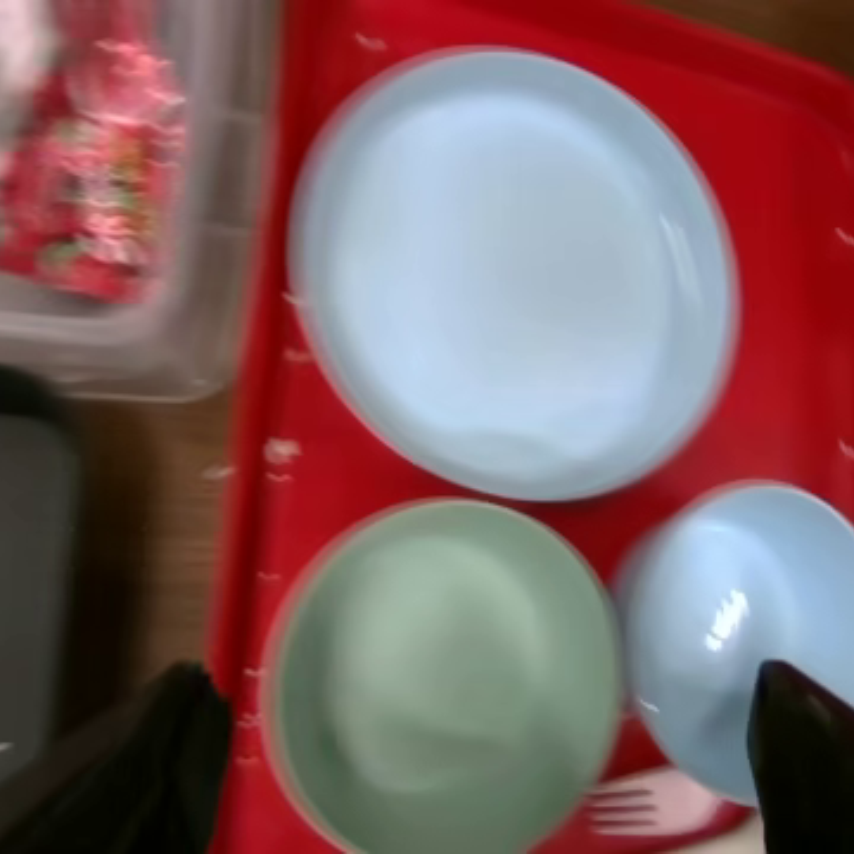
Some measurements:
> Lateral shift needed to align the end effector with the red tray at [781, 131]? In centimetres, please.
right 14.4 cm
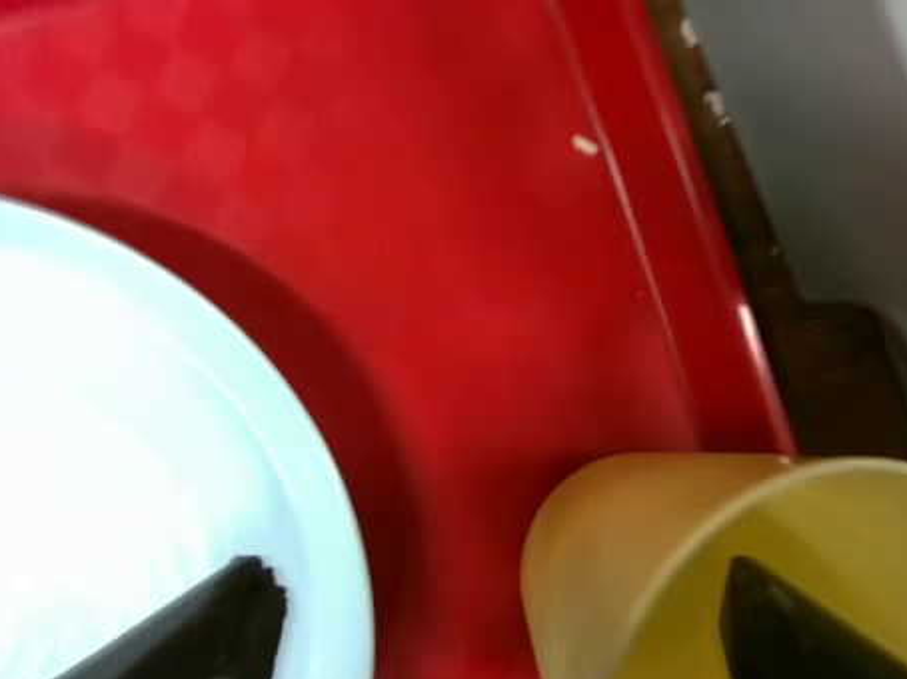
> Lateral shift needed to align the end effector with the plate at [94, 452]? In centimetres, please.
left 9.1 cm
